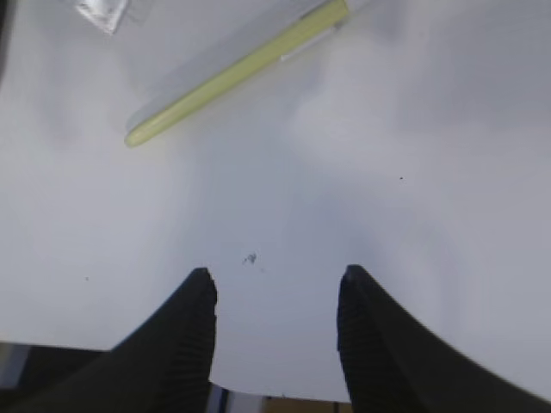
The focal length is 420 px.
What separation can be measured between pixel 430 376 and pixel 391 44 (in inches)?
6.09

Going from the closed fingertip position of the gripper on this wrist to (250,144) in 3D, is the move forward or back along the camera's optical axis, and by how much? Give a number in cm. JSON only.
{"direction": "forward", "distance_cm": 8.5}

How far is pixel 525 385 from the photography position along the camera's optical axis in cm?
25.4

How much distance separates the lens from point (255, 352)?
254mm

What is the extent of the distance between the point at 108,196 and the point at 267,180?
0.083 metres

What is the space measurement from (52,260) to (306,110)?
0.161 m

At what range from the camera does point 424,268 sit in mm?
228

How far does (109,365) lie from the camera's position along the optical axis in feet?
0.236

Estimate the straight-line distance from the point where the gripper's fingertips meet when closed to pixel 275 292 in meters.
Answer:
0.120

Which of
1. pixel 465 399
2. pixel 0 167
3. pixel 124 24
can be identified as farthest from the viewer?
pixel 0 167

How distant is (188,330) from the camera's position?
0.087 meters

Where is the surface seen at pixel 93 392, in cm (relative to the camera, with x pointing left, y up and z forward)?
(2.7, -3.0, 6.4)

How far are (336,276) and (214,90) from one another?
118 millimetres

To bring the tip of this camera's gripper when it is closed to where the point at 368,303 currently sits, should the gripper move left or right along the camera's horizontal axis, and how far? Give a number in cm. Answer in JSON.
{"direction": "right", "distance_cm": 2.1}

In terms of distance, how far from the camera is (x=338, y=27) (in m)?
0.186

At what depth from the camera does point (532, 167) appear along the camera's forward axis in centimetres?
20.5

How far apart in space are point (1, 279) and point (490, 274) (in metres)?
0.271

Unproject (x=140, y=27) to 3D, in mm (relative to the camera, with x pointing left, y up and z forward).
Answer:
(60, 72, 189)

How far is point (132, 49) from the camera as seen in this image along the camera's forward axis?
19.2 centimetres

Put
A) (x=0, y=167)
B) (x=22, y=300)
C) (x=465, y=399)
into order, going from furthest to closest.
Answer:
(x=22, y=300)
(x=0, y=167)
(x=465, y=399)

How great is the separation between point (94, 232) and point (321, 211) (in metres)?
0.122

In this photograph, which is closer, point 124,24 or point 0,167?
point 124,24

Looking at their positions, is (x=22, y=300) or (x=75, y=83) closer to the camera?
(x=75, y=83)

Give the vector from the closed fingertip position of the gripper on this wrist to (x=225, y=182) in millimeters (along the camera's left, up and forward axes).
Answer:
(25, 29, 93)

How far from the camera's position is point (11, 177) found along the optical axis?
217 mm

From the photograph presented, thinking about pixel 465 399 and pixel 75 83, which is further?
pixel 75 83

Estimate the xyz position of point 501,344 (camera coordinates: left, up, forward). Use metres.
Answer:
(-0.128, -0.088, 0.243)
